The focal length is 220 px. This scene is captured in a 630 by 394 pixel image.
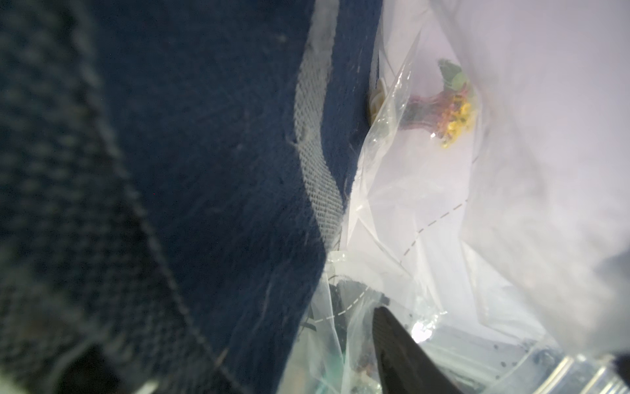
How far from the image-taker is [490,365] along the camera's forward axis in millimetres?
326

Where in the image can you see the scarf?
(204, 153)

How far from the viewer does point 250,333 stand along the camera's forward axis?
0.068 m

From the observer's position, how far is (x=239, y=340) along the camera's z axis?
6.5 centimetres

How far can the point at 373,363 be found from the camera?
310 millimetres

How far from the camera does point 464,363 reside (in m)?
0.330

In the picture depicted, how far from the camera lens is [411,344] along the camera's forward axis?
0.074 metres

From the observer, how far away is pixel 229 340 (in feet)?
0.205

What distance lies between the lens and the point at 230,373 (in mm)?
62
